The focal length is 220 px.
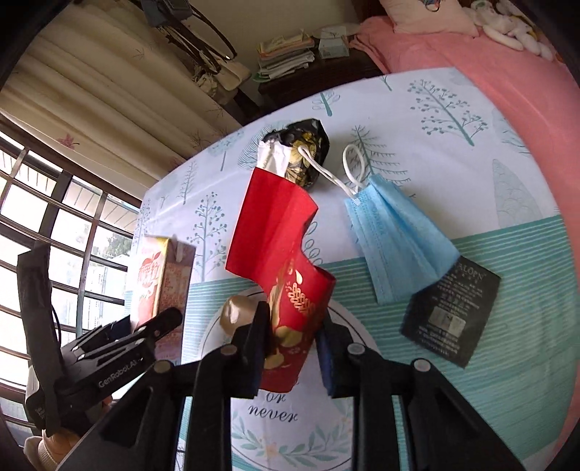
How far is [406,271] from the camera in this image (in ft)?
0.46

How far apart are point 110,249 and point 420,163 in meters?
0.83

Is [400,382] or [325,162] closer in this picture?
[400,382]

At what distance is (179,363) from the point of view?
0.601 ft

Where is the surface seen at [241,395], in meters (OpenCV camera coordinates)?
(-0.017, 0.051, 0.064)

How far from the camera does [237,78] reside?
626 mm

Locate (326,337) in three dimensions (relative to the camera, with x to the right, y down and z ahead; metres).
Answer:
(0.015, 0.037, 0.086)

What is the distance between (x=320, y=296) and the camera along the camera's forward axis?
0.282ft

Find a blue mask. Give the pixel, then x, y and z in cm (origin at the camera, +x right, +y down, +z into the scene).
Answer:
[395,239], at (7.2, -0.7, 14.2)

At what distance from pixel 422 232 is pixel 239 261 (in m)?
0.13

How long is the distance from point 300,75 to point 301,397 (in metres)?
0.89

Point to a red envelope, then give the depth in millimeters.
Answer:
(279, 254), 131 millimeters

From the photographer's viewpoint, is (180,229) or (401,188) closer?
(401,188)

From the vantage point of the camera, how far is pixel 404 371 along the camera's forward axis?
0.219 feet

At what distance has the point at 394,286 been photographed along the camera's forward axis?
15.0 centimetres

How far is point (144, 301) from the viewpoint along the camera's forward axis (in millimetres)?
171

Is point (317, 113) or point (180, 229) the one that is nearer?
point (317, 113)

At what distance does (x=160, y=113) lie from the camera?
466mm

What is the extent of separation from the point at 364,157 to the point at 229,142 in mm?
224
